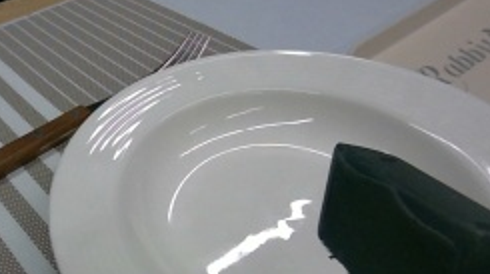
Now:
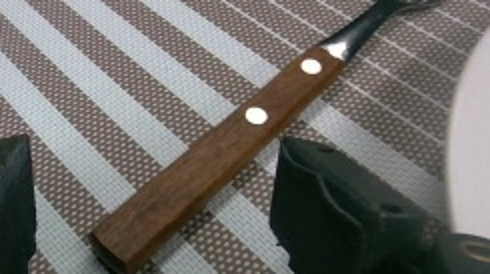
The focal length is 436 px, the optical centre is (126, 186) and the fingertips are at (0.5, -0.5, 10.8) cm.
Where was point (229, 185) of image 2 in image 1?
[21, 168]
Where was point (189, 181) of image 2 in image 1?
out of view
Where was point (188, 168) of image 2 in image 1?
out of view
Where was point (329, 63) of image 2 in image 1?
[83, 111]
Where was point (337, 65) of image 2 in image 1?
[88, 113]
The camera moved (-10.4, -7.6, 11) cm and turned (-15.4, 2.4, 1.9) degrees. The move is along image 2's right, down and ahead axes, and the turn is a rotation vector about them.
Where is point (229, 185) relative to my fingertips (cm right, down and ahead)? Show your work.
In image 1: (21, 168)
Lens distortion: small
Corrected for the turn = (21, 168) rotated by (15.4, -2.4, -1.9) degrees = (-7, 50)
Disparity in x = -7 - 229 = -236 px
Pixels from centre = -7 - 126 = -133 px
Depth = (focal length * move right - pixels from centre * move ahead) / disparity = (436 * (-10.4) - (-133) * 11) / (-236) = (-4534.4 - (-1463)) / (-236) = -3071.4 / (-236) = 13.0 cm
Right of the camera = (x - centre x) * depth / focal length = (229 - 126) * 13.0 / 436 = 3.1 cm
Down from the camera = (y - centre y) * depth / focal length = (185 - 186) * 13.0 / 436 = 0.0 cm
From the fingertips = (right, down, depth) - fingertips = (3.1, 0.0, 13.0) - (0.5, -0.5, 10.8) = (2.6, 0.5, 2.2) cm
Between the fingers? no
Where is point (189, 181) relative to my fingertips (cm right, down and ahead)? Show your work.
In image 1: out of view, so can't triangulate
Depth by eye: about 12.2 cm
Right of the camera = (x - centre x) * depth / focal length = (189 - 126) * 12.2 / 436 = 1.8 cm
Down from the camera = (y - centre y) * depth / focal length = (181 - 186) * 12.2 / 436 = -0.1 cm
From the fingertips = (right, down, depth) - fingertips = (1.8, -0.1, 12.2) - (0.5, -0.5, 10.8) = (1.3, 0.4, 1.4) cm
Between the fingers? maybe
